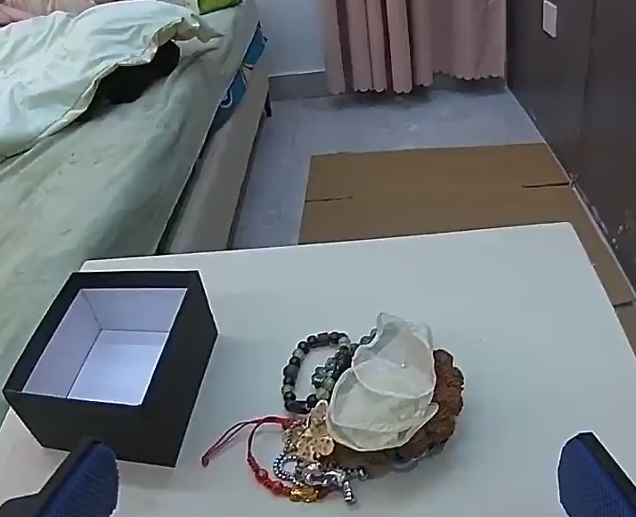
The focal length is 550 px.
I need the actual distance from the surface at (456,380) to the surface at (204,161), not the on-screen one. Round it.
81 cm
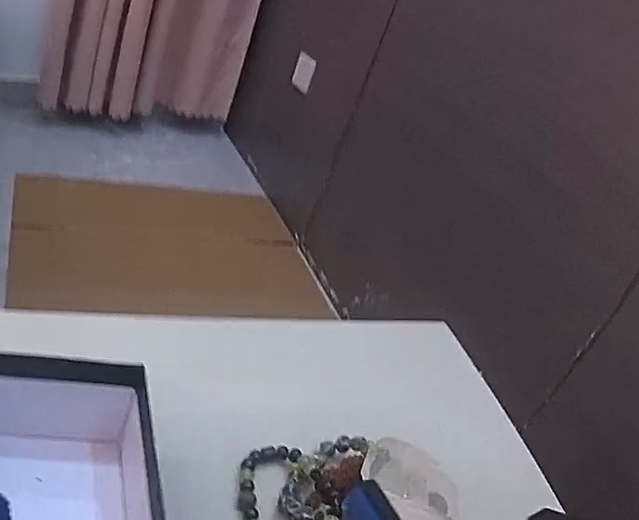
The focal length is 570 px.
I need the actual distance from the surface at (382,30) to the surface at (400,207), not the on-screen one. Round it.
40 cm
